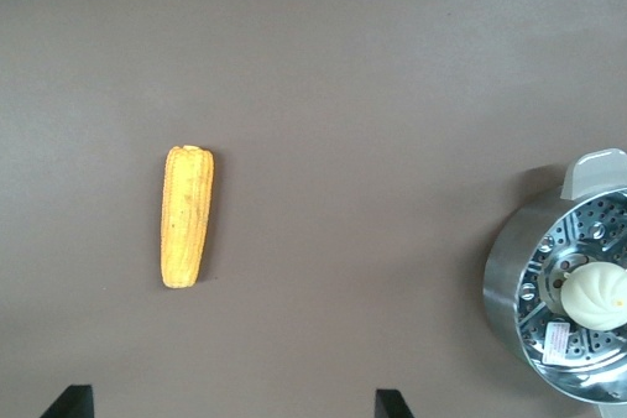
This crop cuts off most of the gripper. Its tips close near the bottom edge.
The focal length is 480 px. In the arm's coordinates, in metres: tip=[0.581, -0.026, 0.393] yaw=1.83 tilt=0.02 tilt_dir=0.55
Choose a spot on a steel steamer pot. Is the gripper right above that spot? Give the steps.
Steel steamer pot: at (508, 299)
Going straight down, the gripper lands at: (255, 231)
Error right in the picture ≈ 0.270 m
Error up in the picture ≈ -0.069 m
Picture right, in the arm's axes = (cos(yaw), sin(yaw)) = (cos(1.83), sin(1.83)) = (-0.256, 0.967)
Picture up, in the arm's axes = (-sin(yaw), cos(yaw)) = (-0.967, -0.256)
Move = error right * picture right + error up * picture up = 0.270 * (-0.256, 0.967) + (-0.069) * (-0.967, -0.256) = (-0.002, 0.279) m
Goal = tip + move = (0.581, -0.026) + (-0.002, 0.279) = (0.579, 0.253) m
Distance to move = sqrt((-0.002)^2 + 0.279^2) = 0.279 m
Lined up (within 0.02 m)? 0.279 >= 0.02, so no
